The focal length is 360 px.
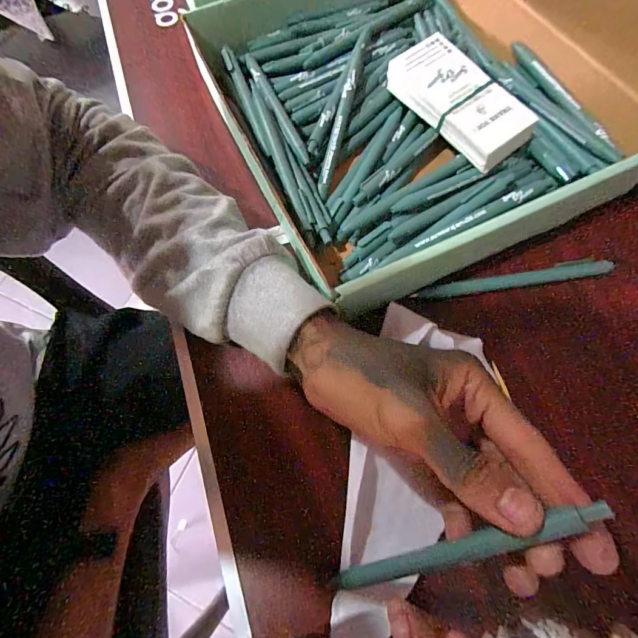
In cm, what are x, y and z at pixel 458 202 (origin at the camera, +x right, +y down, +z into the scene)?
(10.3, -8.7, 26.5)

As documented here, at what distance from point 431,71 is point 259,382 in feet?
0.881

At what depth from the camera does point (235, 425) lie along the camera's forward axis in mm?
237

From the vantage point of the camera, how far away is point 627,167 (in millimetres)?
226

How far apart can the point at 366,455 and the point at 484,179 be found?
21.7 cm

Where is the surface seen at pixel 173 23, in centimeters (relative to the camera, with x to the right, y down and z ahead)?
(-15.6, -31.7, 38.3)

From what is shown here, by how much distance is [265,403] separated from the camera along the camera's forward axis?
0.771 ft

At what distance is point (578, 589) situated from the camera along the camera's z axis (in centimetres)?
19.9

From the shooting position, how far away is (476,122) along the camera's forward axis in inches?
10.36

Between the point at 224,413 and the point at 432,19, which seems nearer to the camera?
the point at 224,413

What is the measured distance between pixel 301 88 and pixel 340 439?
29.4 cm

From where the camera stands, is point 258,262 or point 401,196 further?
point 401,196

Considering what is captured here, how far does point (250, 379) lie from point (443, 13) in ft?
1.192

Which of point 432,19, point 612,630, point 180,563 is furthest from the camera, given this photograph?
point 180,563

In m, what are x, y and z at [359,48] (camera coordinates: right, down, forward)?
(0.035, -0.236, 0.311)

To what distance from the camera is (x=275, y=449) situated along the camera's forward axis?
9.17 inches

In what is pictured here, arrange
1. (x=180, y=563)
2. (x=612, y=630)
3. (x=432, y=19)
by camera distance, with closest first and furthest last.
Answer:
(x=612, y=630) → (x=432, y=19) → (x=180, y=563)

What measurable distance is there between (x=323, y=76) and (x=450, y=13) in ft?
0.420

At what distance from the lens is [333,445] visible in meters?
0.228

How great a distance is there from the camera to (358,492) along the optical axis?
0.719ft

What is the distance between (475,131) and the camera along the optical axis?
0.262 meters

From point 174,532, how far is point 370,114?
2.981 ft

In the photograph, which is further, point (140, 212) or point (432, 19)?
point (432, 19)
